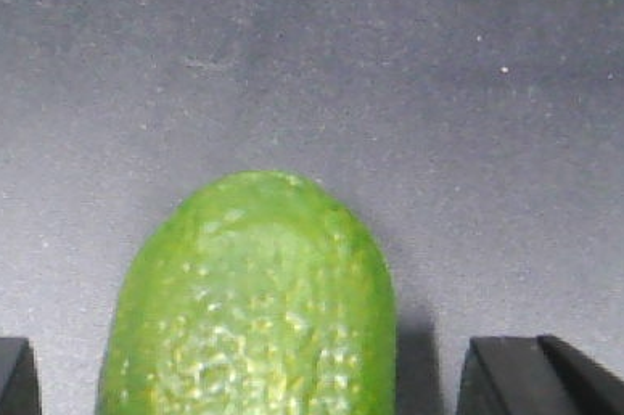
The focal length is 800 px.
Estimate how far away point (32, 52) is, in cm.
18.1
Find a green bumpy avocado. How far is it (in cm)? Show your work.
Location: (245, 410)
Opposite edges: (100, 382), (393, 382)
Apparent size = 393 − 100 = 293 px
Actual size ≈ 4.7 cm
Depth = focal length × actual size / apparent size = 800 × 4.7 / 293 = 12.8 cm
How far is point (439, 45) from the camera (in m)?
0.170
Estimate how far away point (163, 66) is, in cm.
17.8
